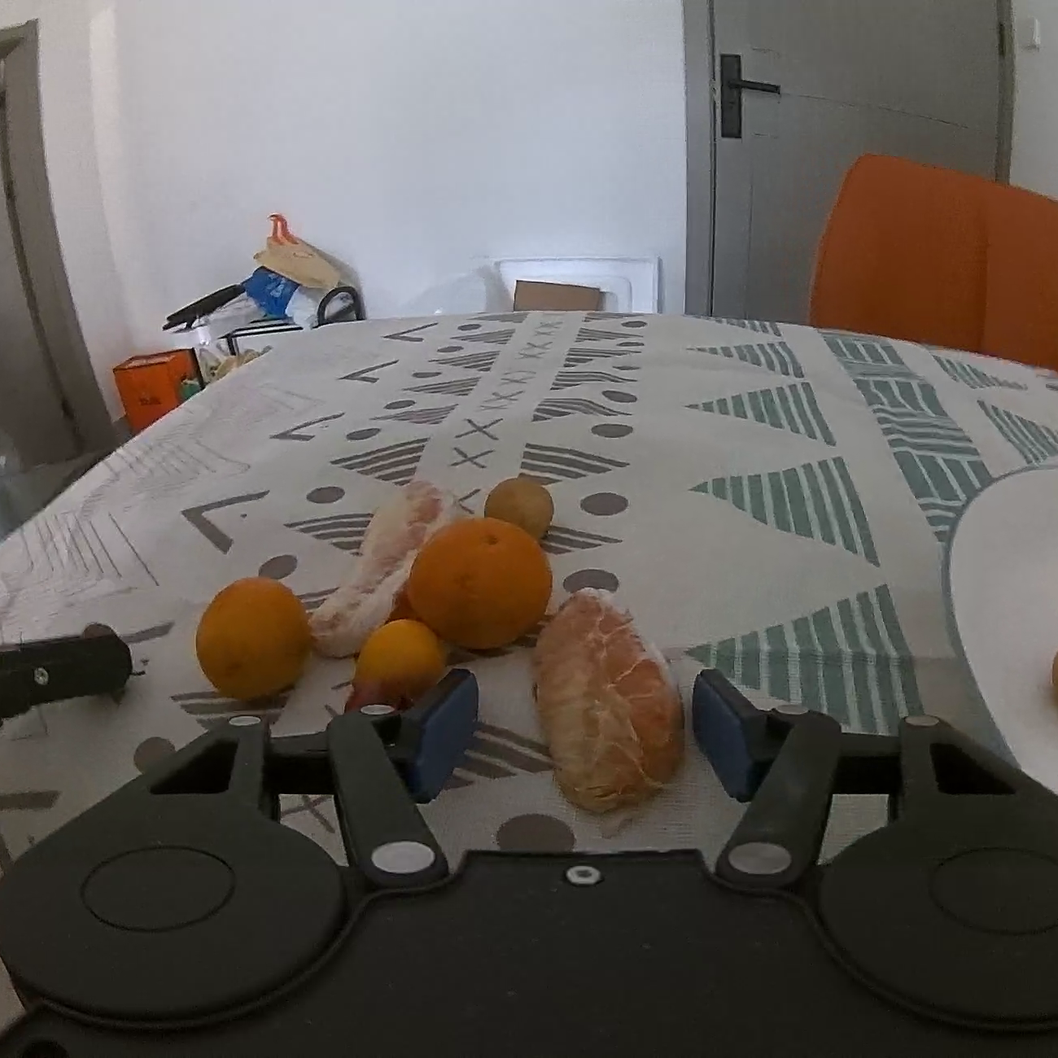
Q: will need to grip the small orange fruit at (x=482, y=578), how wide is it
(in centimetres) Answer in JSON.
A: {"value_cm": 4.0}
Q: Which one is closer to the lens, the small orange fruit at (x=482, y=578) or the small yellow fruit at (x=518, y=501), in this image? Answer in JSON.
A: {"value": "small orange fruit"}
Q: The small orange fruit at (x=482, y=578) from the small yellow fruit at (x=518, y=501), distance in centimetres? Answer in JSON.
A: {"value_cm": 5.4}
